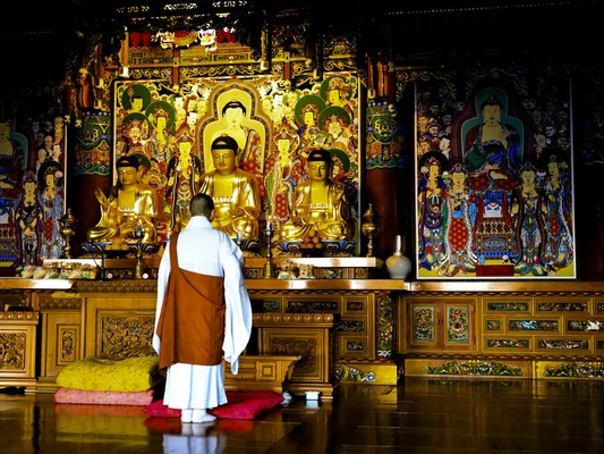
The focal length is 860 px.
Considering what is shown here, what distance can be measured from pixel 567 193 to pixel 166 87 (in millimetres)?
4350

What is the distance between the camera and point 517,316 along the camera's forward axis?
8.08 metres

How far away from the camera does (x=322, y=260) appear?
792cm

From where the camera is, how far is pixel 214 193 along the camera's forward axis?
352 inches

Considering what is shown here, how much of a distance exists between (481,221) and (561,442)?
4490mm

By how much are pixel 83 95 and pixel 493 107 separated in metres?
4.01

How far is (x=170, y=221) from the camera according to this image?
924 cm

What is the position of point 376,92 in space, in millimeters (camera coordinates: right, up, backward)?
(671, 1206, -7718)

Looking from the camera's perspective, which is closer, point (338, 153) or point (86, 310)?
point (86, 310)

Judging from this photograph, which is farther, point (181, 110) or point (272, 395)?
point (181, 110)

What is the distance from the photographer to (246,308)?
203 inches

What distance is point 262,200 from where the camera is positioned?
29.9 feet

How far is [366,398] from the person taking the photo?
19.9ft

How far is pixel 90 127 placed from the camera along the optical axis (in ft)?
30.3

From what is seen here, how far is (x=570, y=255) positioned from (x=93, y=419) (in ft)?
16.9

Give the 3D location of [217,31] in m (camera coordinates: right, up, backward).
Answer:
(-0.91, 2.08, -9.15)

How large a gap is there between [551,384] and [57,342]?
408 centimetres

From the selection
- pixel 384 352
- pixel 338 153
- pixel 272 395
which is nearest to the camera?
pixel 272 395

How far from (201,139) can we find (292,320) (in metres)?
3.67

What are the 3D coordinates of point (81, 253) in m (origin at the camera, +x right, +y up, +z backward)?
(-2.31, -0.28, -8.97)

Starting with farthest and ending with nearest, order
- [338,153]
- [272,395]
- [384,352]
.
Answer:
[338,153], [384,352], [272,395]

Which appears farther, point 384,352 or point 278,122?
point 278,122

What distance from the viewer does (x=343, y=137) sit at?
896 cm
